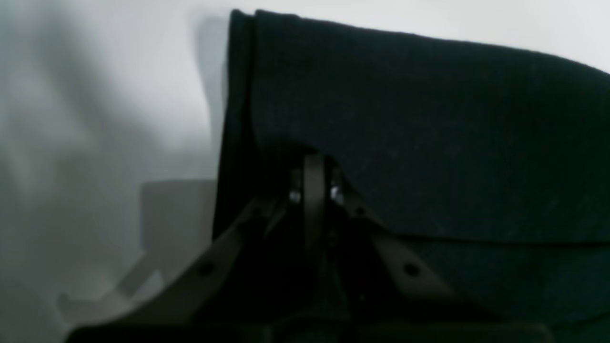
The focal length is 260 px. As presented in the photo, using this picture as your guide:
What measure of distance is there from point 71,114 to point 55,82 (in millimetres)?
17

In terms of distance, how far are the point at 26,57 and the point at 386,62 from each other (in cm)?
17.7

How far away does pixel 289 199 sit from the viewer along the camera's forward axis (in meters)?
0.10

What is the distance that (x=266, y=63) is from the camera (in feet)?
0.39

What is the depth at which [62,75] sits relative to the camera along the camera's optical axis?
0.12m

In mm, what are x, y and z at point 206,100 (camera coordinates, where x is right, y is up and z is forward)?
(-49, 35, 122)

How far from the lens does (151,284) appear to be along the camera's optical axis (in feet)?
0.44

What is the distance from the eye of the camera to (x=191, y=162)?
12.6 centimetres

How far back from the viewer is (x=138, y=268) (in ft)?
0.44

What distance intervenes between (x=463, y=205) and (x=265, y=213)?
0.351 feet

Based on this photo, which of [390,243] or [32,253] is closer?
[390,243]

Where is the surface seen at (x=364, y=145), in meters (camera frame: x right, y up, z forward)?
(0.027, 0.014, 0.129)

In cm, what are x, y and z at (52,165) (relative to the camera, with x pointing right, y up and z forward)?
(-13.1, 0.5, 12.9)

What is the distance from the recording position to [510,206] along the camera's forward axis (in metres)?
0.14

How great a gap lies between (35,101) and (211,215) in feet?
0.34

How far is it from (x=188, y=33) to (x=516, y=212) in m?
0.19

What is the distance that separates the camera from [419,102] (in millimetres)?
131

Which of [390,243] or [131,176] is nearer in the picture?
[390,243]

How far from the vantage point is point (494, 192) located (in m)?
0.14

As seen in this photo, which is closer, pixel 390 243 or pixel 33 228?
pixel 390 243

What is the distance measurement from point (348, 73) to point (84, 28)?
127mm
